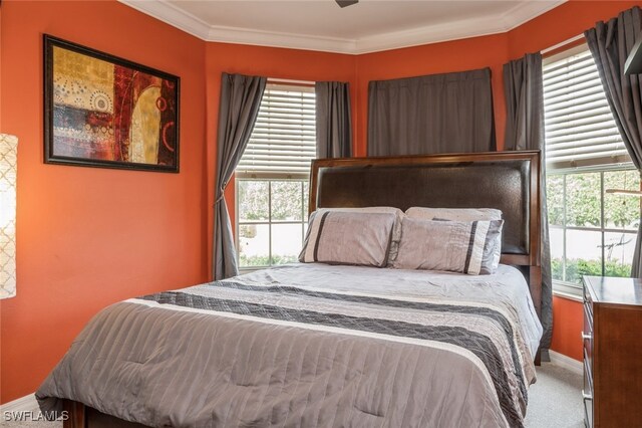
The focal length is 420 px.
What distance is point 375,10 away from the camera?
11.4ft

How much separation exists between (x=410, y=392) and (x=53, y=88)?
2.70 metres

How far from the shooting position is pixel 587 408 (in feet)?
6.95

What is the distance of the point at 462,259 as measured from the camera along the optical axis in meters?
2.68

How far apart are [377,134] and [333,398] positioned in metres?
3.04

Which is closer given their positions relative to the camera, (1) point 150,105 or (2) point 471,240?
(2) point 471,240

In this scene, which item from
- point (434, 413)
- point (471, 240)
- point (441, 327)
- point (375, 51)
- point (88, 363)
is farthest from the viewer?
point (375, 51)

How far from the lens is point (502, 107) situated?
359 centimetres

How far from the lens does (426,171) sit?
348 centimetres

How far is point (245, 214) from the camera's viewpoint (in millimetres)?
3938

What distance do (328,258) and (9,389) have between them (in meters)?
2.05

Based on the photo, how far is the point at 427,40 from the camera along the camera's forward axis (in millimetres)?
3842

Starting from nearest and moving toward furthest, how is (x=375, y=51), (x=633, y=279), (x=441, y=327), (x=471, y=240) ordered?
1. (x=441, y=327)
2. (x=633, y=279)
3. (x=471, y=240)
4. (x=375, y=51)

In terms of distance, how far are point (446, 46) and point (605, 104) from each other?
1468 mm

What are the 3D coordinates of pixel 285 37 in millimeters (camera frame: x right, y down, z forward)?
(-327, -1618, 3891)

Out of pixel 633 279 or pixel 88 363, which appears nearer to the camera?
pixel 88 363

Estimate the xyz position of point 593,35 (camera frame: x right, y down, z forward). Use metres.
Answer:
(1.76, -1.15, 2.74)

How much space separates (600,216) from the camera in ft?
9.59

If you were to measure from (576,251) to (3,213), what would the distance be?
3603mm

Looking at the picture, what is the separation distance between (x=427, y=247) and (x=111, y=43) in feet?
8.61

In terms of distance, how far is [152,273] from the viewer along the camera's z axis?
3.36m

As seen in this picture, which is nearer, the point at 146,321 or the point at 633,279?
the point at 146,321

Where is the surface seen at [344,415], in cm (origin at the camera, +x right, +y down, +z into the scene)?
(7, 59, 125)
